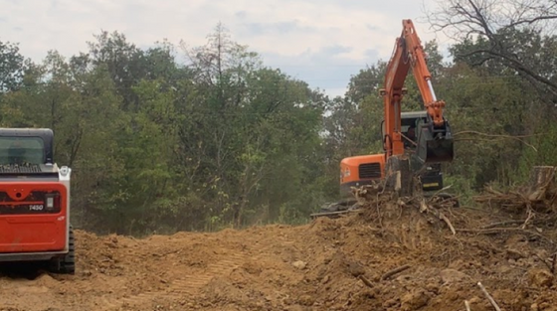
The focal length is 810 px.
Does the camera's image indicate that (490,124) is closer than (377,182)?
No

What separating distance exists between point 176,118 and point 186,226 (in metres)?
4.98

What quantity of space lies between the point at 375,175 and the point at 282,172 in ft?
67.2

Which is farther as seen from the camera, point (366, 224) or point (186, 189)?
point (186, 189)

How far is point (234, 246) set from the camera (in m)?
14.2

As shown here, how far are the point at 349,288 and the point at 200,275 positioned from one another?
3.17 meters

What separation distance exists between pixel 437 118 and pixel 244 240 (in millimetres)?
4124

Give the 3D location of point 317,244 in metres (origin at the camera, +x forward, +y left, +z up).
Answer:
(13.66, -0.67, -1.50)

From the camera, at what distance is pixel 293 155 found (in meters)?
39.6

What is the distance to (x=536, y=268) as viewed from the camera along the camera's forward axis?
8335 millimetres

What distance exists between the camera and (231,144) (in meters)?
38.6

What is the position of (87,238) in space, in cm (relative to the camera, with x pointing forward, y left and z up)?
(1495, 339, -148)

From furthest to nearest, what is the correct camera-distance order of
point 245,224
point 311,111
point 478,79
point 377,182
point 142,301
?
point 311,111 → point 245,224 → point 478,79 → point 377,182 → point 142,301

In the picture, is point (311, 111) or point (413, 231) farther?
point (311, 111)

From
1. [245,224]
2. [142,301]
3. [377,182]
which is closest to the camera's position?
[142,301]

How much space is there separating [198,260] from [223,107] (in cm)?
2663

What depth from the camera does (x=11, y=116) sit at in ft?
106

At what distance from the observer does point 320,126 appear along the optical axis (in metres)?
43.6

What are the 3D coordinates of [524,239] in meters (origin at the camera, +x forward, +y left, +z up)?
(13.05, -4.07, -1.40)

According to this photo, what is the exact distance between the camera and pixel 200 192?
36.7 metres

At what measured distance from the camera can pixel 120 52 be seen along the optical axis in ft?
165

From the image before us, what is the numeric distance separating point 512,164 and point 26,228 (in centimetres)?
1961

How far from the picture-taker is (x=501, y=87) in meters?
28.7
